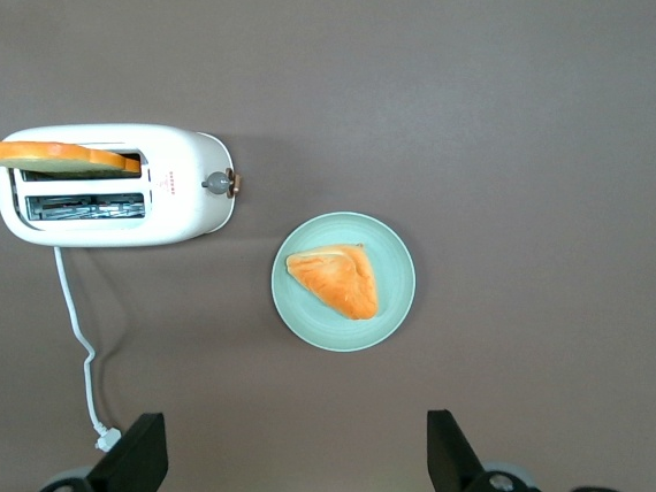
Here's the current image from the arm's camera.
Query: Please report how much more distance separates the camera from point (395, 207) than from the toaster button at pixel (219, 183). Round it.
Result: 14 centimeters
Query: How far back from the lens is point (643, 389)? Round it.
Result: 64 centimeters
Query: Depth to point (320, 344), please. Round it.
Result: 63 centimeters
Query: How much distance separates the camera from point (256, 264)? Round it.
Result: 63 centimeters
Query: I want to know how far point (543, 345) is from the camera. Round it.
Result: 64 centimeters
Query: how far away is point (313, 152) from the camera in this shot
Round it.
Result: 61 centimeters
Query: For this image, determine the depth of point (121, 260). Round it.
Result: 63 centimeters
